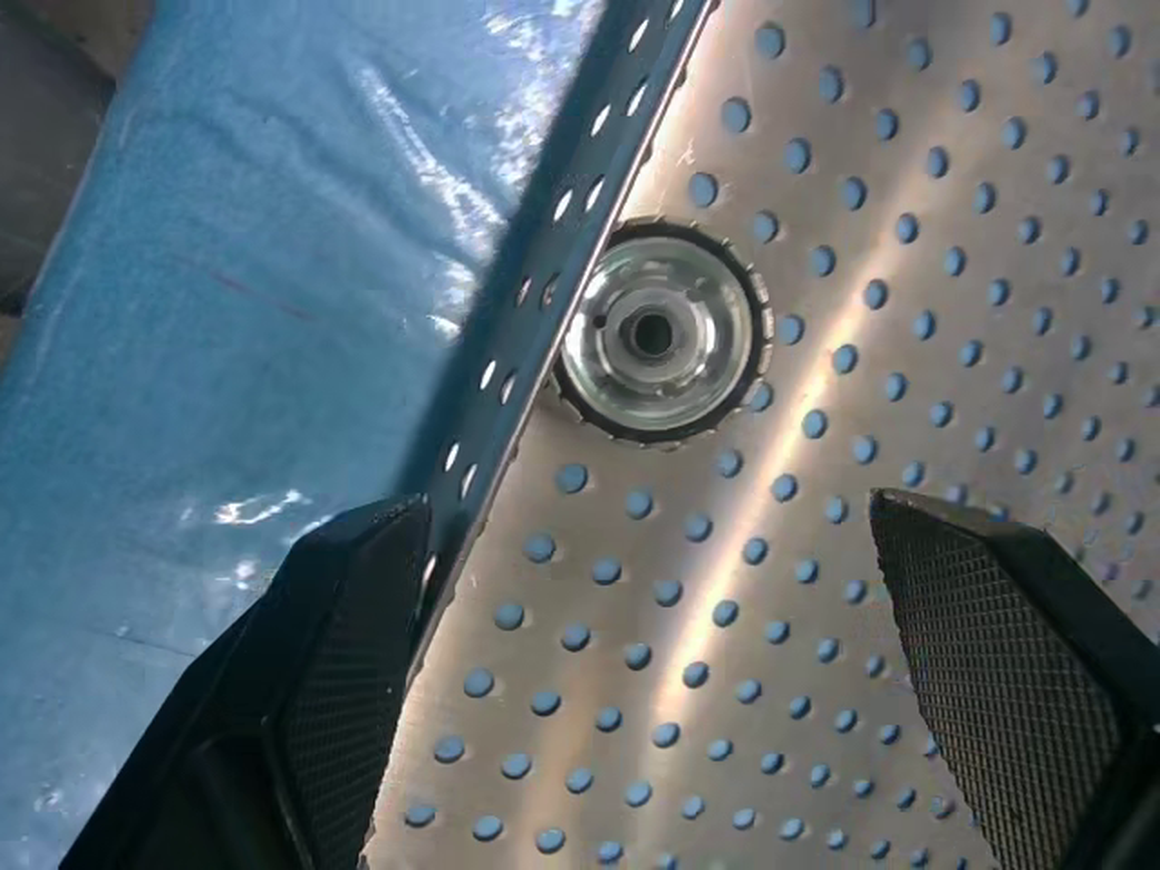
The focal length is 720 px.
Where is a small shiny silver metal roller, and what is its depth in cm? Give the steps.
Position in the image: (653, 330)
Edge pixels: (620, 437), (717, 242)
Span in pixels = √((717 - 620)² + (437 - 242)²) = 218 px
Actual span ≈ 5.9 cm
Depth = focal length × actual span / span in pixels = 720 × 5.9 / 218 = 19.5 cm
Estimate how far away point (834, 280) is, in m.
0.21
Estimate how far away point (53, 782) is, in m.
0.17
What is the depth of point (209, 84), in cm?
16.0
